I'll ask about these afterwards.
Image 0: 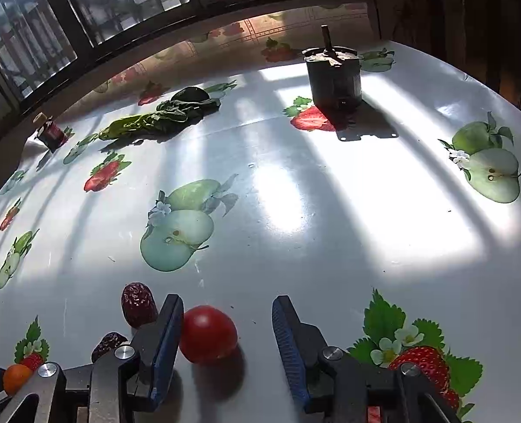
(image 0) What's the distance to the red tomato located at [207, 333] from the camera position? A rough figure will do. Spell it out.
Eleven centimetres
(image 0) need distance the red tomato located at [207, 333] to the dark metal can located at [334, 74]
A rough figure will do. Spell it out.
Twenty-five centimetres
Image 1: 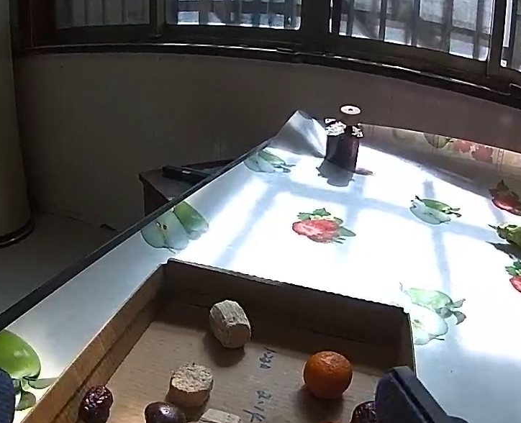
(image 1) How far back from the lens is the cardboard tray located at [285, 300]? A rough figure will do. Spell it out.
Thirty-four centimetres
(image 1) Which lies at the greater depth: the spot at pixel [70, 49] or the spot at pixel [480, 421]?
The spot at pixel [70, 49]
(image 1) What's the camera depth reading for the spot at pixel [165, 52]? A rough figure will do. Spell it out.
One hundred fifty-two centimetres
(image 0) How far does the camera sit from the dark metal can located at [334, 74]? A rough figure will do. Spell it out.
Twenty-four centimetres
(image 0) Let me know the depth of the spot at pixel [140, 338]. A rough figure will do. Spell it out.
Eight centimetres
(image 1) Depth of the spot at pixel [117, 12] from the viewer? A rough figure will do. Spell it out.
One hundred seventy-three centimetres
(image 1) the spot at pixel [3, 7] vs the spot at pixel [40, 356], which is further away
The spot at pixel [3, 7]
